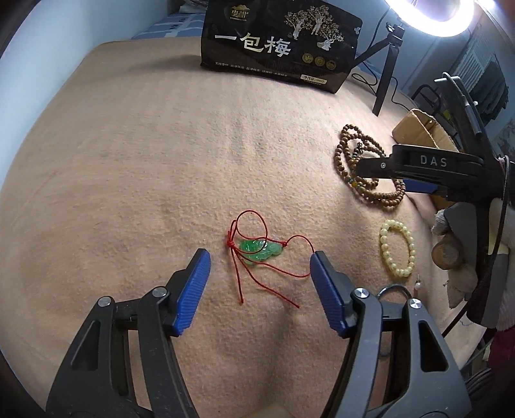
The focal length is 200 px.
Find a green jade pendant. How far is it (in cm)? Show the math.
Location: (249, 246)
Edges: (242, 250), (282, 250)
Span in the image = 282 - 242 = 40 px
Real span ≈ 2.9 cm
Depth = focal length × real span / span in the image = 200 × 2.9 / 40 = 14.5 cm
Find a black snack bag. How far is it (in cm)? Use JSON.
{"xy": [297, 41], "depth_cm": 21.8}
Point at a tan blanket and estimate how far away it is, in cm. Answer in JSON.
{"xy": [136, 170], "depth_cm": 14.2}
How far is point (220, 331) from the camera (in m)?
0.11
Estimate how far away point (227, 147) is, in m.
0.17
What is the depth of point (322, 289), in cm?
9.4
